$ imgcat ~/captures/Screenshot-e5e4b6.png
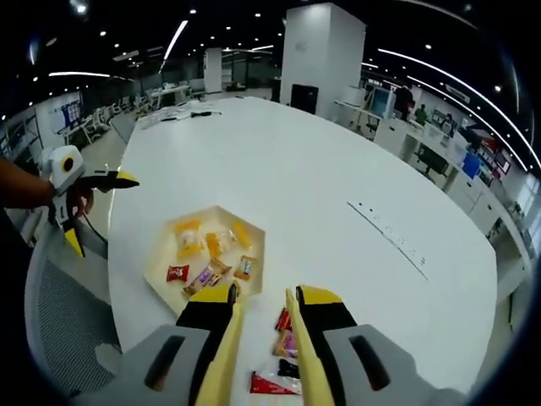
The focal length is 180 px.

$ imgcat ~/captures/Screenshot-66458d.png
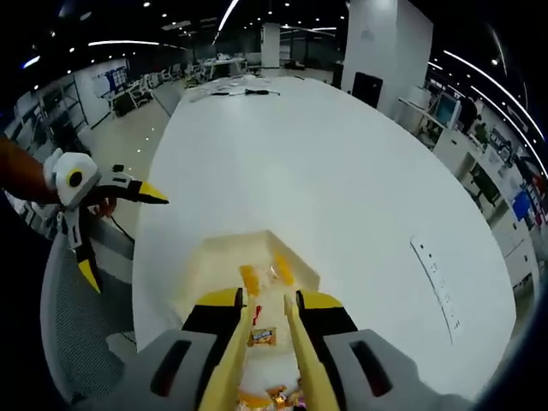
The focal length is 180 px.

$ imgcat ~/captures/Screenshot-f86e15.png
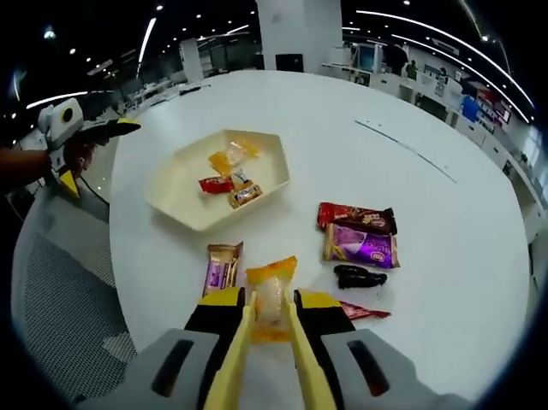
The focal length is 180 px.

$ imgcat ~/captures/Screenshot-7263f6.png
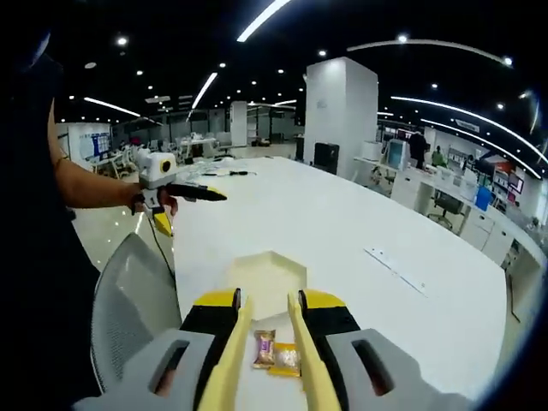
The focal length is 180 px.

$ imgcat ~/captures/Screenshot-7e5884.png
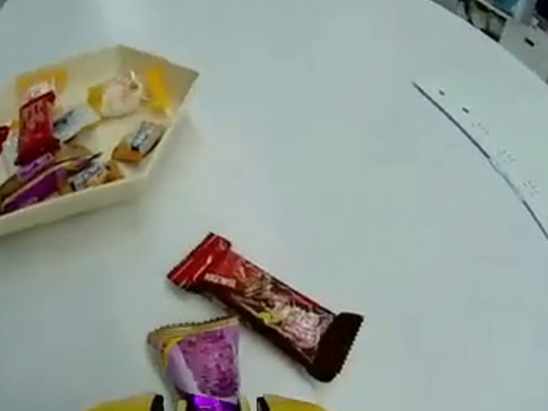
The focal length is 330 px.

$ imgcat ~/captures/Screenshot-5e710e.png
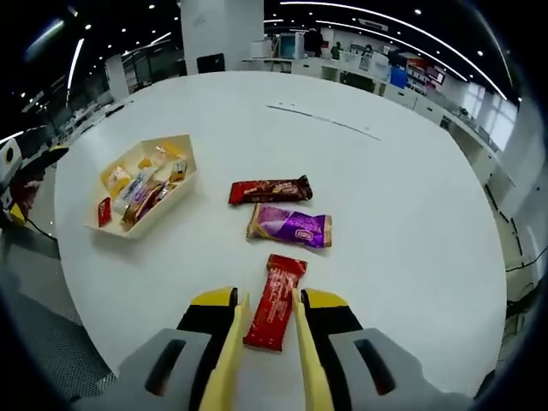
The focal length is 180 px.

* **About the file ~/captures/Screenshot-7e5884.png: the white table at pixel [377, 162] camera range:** 9.8 in
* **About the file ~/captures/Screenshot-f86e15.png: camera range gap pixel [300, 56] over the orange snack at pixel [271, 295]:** 68.2 in
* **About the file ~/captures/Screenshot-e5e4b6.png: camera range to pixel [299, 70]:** 87.8 in
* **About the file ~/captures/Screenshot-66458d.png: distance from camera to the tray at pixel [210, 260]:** 11.2 in
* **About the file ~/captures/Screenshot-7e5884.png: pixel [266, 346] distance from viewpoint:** 6.0 in
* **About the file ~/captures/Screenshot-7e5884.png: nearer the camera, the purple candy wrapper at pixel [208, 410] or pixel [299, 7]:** The purple candy wrapper at pixel [208, 410]
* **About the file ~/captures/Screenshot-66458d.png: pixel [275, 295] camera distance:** 10.0 in
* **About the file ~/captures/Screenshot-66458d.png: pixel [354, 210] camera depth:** 14.5 in
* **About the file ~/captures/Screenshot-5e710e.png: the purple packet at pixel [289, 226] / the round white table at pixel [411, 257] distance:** 6.1 in
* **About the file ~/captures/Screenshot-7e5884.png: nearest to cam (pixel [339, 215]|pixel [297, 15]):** Pixel [339, 215]
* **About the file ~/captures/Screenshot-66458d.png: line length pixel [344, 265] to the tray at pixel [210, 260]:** 9.1 in
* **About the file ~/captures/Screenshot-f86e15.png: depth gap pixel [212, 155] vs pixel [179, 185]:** 1.7 in
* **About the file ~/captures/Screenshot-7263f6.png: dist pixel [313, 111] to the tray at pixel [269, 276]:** 133.3 in
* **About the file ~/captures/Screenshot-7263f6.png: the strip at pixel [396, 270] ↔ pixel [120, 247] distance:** 29.8 in
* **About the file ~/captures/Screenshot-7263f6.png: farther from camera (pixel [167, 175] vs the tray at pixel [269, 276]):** The tray at pixel [269, 276]
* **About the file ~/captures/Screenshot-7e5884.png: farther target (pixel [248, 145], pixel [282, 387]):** Pixel [248, 145]
